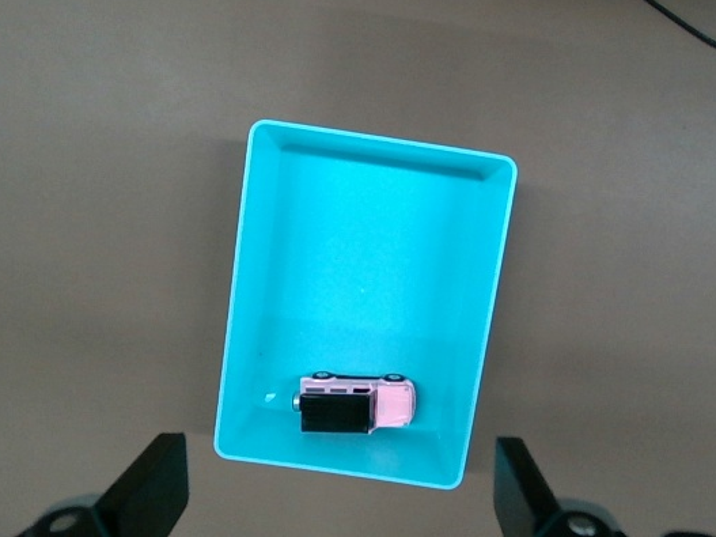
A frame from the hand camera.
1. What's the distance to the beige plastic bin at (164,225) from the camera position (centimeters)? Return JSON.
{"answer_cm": null}
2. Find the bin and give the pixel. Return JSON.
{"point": [364, 254]}
